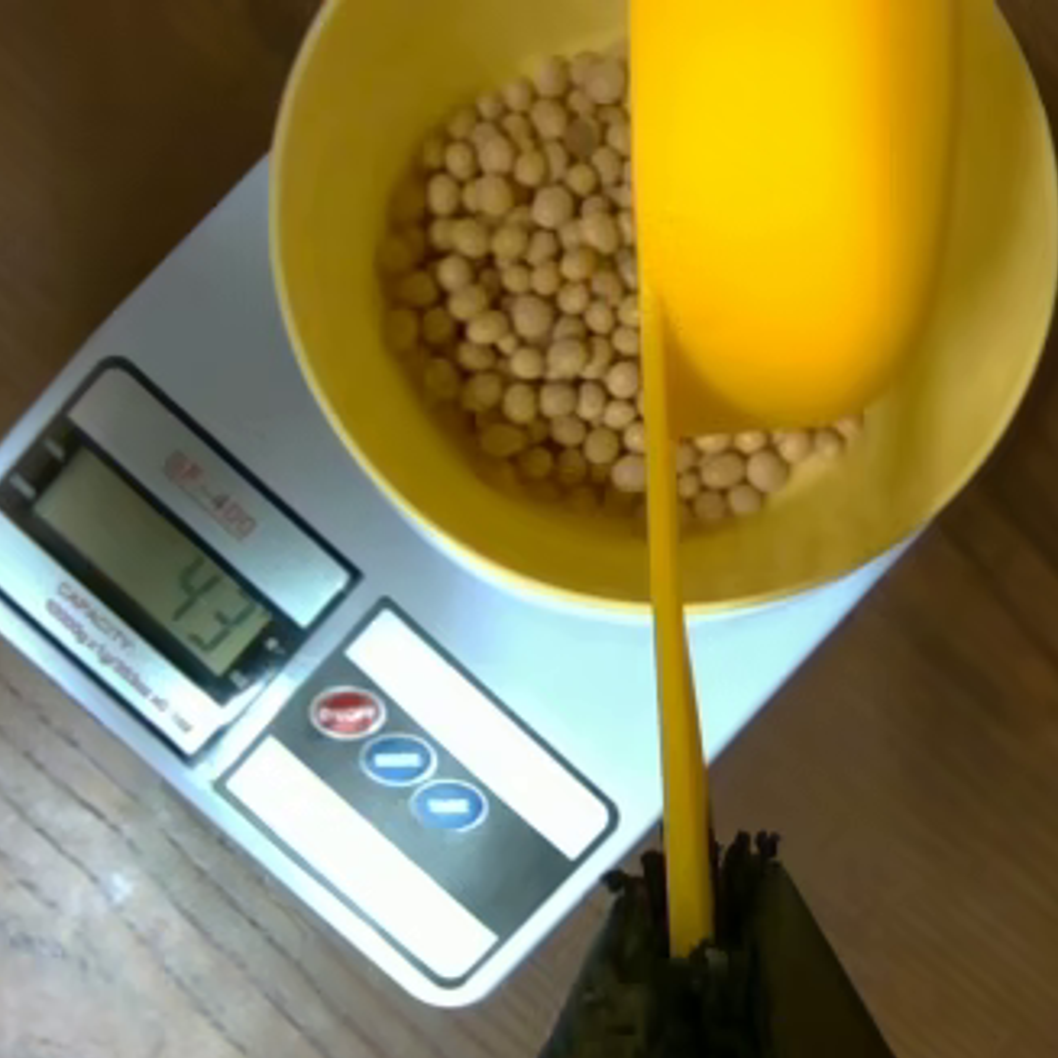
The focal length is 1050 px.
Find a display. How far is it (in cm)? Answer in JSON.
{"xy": [95, 512], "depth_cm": 21.4}
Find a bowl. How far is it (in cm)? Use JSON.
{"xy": [399, 59], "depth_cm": 16.8}
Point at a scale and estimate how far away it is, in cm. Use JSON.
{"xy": [383, 710], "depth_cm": 21.8}
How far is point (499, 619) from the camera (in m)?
0.217
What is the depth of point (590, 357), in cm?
18.9
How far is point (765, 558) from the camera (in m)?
0.175
